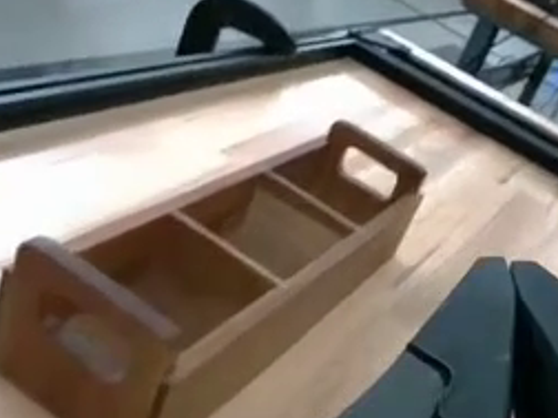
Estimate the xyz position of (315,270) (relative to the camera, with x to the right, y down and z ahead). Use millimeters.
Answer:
(18, 29, 346)

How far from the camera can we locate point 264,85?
633 millimetres

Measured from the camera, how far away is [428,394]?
0.064 m

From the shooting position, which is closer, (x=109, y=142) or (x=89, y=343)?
(x=89, y=343)

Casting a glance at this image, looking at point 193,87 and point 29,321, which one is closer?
point 29,321

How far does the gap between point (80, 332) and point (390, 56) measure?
22.04 inches

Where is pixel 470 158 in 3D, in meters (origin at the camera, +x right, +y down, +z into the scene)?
(0.174, -0.046, 0.638)

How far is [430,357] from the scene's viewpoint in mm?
72

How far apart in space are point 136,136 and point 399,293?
0.197 meters

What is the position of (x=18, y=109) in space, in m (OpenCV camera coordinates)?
(-0.144, -0.058, 0.455)

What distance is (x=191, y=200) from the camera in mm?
371

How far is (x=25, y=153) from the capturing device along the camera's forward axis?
1.430 feet

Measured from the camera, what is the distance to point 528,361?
0.267 ft

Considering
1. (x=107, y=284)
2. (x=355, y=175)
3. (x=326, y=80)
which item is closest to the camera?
(x=107, y=284)

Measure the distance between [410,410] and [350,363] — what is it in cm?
30.7

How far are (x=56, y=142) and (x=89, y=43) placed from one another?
229.2cm

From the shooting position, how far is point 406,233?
0.487 meters

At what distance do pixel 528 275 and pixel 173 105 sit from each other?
0.470 meters

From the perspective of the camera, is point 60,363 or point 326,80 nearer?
point 60,363

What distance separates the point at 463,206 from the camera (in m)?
0.553

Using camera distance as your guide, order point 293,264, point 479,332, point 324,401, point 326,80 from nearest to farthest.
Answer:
point 479,332
point 324,401
point 293,264
point 326,80

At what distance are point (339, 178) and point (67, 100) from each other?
0.577 ft

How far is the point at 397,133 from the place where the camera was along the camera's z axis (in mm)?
634
